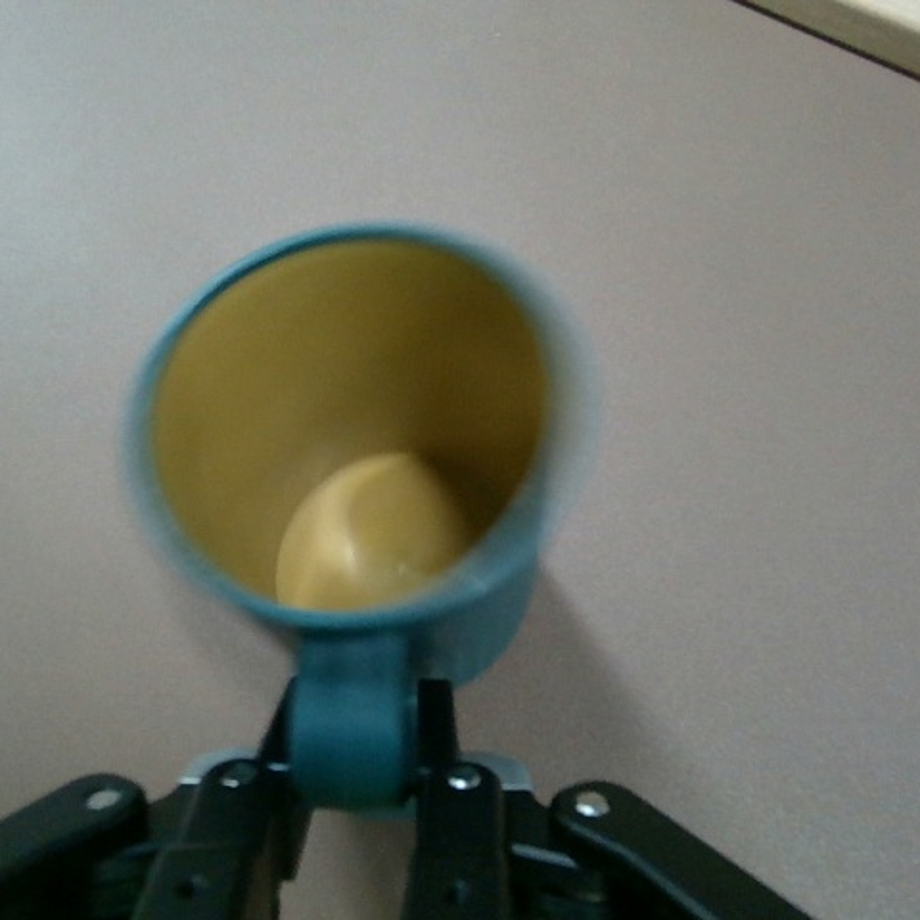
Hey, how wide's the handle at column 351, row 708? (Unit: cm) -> About 2.0 cm.
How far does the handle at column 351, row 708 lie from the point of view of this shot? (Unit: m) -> 0.121 m.
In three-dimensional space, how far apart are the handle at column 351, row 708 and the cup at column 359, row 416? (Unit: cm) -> Looks like 8.7 cm.
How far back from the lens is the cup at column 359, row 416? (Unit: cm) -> About 19.1 cm.
